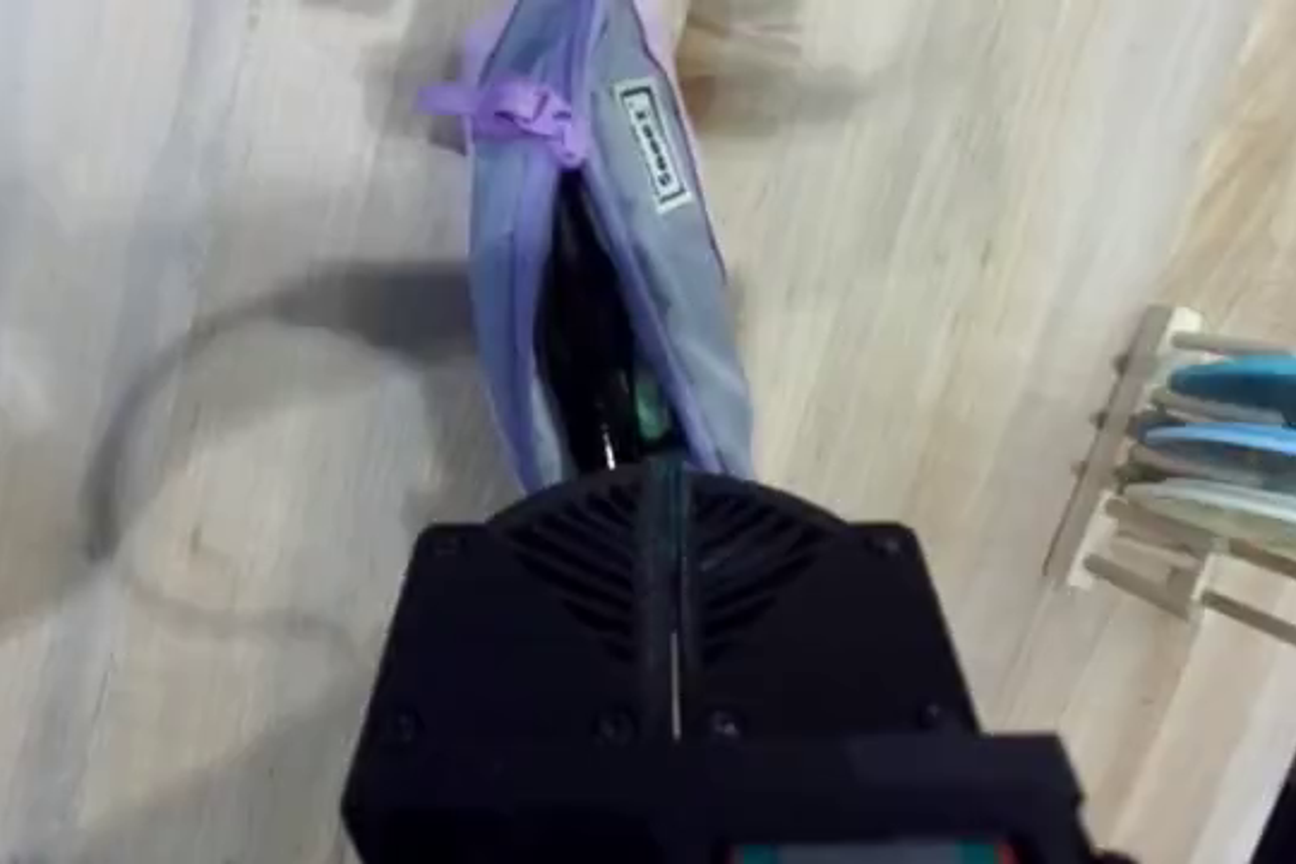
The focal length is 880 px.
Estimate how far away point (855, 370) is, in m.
0.359
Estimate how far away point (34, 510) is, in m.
0.307
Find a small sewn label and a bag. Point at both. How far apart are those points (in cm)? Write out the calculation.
Small sewn label: pixel (639, 99), depth: about 26.4 cm
Bag: pixel (565, 97), depth: about 22.7 cm
Gap in the image plane: about 2.2 cm
Depth gap = 26.4 - 22.7 = 3.7 cm
Total distance = sqrt(gap in the image plane^2 + depth gap^2) = sqrt(2.2^2 + 3.7^2) = 4.3 cm
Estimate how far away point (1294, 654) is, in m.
0.436
